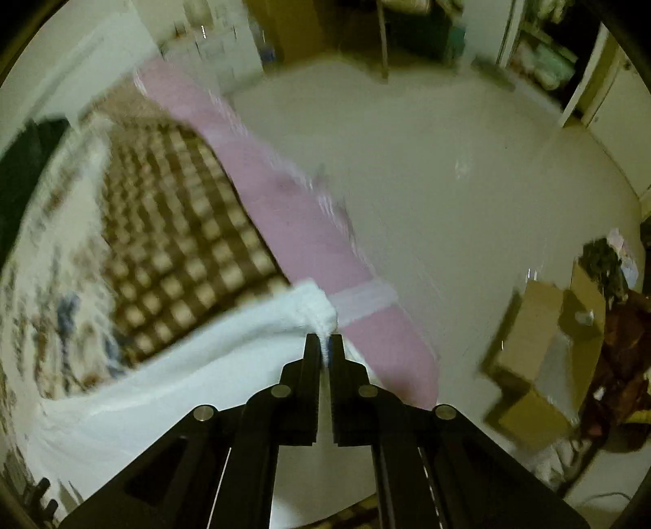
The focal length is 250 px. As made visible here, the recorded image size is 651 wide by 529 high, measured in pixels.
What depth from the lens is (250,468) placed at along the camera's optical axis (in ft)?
0.15

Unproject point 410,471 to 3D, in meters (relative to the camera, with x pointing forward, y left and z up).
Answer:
(0.044, -0.020, -0.046)

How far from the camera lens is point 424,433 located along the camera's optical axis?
0.204 ft

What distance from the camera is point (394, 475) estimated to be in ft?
0.14

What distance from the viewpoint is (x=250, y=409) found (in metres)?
0.07

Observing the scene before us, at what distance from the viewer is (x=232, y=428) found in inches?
2.55

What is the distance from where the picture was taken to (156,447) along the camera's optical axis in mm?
47

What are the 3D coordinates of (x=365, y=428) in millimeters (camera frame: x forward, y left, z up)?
(65, -12, -45)

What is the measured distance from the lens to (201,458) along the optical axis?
0.158ft

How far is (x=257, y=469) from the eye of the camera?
4.5cm

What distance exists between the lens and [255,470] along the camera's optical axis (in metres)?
0.04

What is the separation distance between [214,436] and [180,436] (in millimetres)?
11

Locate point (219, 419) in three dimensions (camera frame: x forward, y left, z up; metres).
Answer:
(0.066, 0.034, -0.045)
